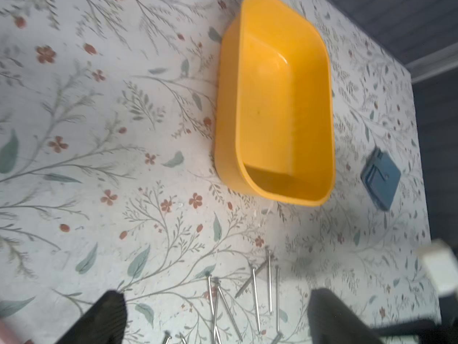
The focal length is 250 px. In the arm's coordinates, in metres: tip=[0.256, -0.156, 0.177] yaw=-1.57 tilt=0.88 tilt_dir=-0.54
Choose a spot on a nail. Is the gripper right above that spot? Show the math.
Nail: at (167, 338)
Going straight down, the gripper lands at: (121, 260)
Offset right in the image: about 0.049 m
Offset up in the image: about -0.070 m
Image right, in the arm's axes = (cos(yaw), sin(yaw)) = (cos(-1.57), sin(-1.57)) = (0.001, -1.000)
Image up, in the arm's axes = (-sin(yaw), cos(yaw)) = (1.000, 0.001)
Move = offset right * image right + offset up * image up = 0.049 * (0.001, -1.000) + (-0.070) * (1.000, 0.001) = (-0.070, -0.049) m
New position = tip + move = (0.256, -0.156) + (-0.070, -0.049) = (0.186, -0.205) m
Length of the move = sqrt((-0.070)^2 + (-0.049)^2) = 0.085 m
Lined up (within 0.02 m)? 0.085 >= 0.02, so no
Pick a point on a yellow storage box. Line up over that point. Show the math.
Yellow storage box: at (274, 128)
Going straight down, the gripper lands at: (121, 260)
Offset right in the image: about 0.201 m
Offset up in the image: about 0.163 m
Image right, in the arm's axes = (cos(yaw), sin(yaw)) = (cos(-1.57), sin(-1.57)) = (0.001, -1.000)
Image up, in the arm's axes = (-sin(yaw), cos(yaw)) = (1.000, 0.001)
Move = offset right * image right + offset up * image up = 0.201 * (0.001, -1.000) + 0.163 * (1.000, 0.001) = (0.163, -0.201) m
New position = tip + move = (0.256, -0.156) + (0.163, -0.201) = (0.419, -0.357) m
Length of the move = sqrt(0.163^2 + (-0.201)^2) = 0.259 m
Lined up to begin with (within 0.02 m)? 0.259 >= 0.02, so no
